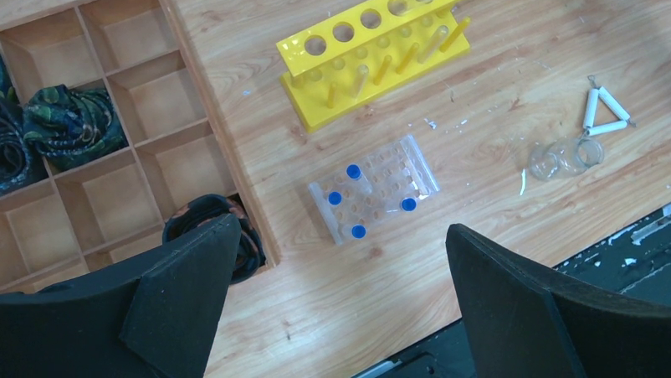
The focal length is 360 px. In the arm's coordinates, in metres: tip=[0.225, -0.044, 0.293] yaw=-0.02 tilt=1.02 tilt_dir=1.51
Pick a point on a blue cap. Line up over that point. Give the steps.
Blue cap: at (359, 230)
Where the gripper would land: (326, 231)
Offset right in the image ≈ 0.030 m
Offset up in the image ≈ 0.000 m
Image right, in the arm's axes = (cos(yaw), sin(yaw)) = (cos(-0.02), sin(-0.02)) = (1.000, -0.020)
Image up, in the arm's axes = (-sin(yaw), cos(yaw)) = (0.020, 1.000)
Move = offset right · image right + offset up · image up = 0.030 · (1.000, -0.020) + 0.000 · (0.020, 1.000) = (0.030, -0.001) m
Target = tip + move = (0.225, -0.044) + (0.030, -0.001) = (0.255, -0.045) m
Distance to move = √(0.030² + (-0.001)²) = 0.030 m
Lined up already (within 0.02 m)? 0.030 ≥ 0.02, so no
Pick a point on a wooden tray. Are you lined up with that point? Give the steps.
Wooden tray: at (81, 220)
Where the gripper would land: (326, 231)
Offset right in the image ≈ -0.260 m
Offset up in the image ≈ 0.004 m
Image right, in the arm's axes = (cos(yaw), sin(yaw)) = (cos(-0.02), sin(-0.02)) = (1.000, -0.020)
Image up, in the arm's axes = (-sin(yaw), cos(yaw)) = (0.020, 1.000)
Move = offset right · image right + offset up · image up = -0.260 · (1.000, -0.020) + 0.004 · (0.020, 1.000) = (-0.260, 0.009) m
Target = tip + move = (0.225, -0.044) + (-0.260, 0.009) = (-0.035, -0.035) m
Distance to move = √((-0.260)² + 0.009²) = 0.260 m
Lined up (within 0.02 m)? 0.260 ≥ 0.02, so no
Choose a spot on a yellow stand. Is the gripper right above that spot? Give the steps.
Yellow stand: at (345, 72)
Where the gripper would land: (326, 231)
Offset right in the image ≈ 0.016 m
Offset up in the image ≈ 0.189 m
Image right, in the arm's axes = (cos(yaw), sin(yaw)) = (cos(-0.02), sin(-0.02)) = (1.000, -0.020)
Image up, in the arm's axes = (-sin(yaw), cos(yaw)) = (0.020, 1.000)
Move = offset right · image right + offset up · image up = 0.016 · (1.000, -0.020) + 0.189 · (0.020, 1.000) = (0.020, 0.189) m
Target = tip + move = (0.225, -0.044) + (0.020, 0.189) = (0.245, 0.145) m
Distance to move = √(0.020² + 0.189²) = 0.190 m
Lined up (within 0.02 m)? 0.190 ≥ 0.02, so no
